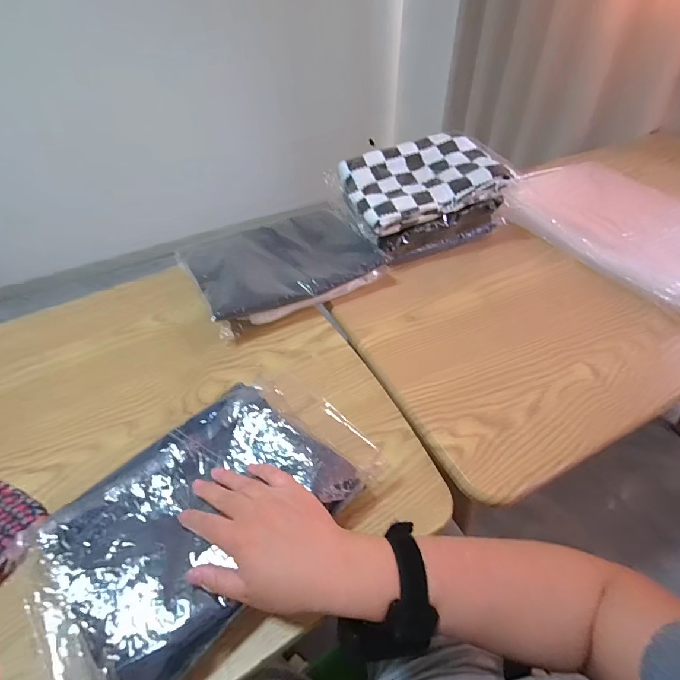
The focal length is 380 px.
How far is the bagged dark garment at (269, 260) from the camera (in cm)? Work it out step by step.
Opposite edges: (199, 289), (367, 239)
Actual span ≈ 27.5 cm
Span in pixels = √((367 − 199)² + (289 − 239)²) = 175 px
Distance from the camera = focal length × actual span / span in pixels = 380 × 27.5 / 175 = 59.7 cm
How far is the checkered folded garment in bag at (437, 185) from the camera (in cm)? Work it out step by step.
Opposite edges: (346, 206), (497, 155)
Actual span ≈ 26.7 cm
Span in pixels = √((497 − 346)² + (206 − 155)²) = 159 px
Distance from the camera = focal length × actual span / span in pixels = 380 × 26.7 / 159 = 63.8 cm
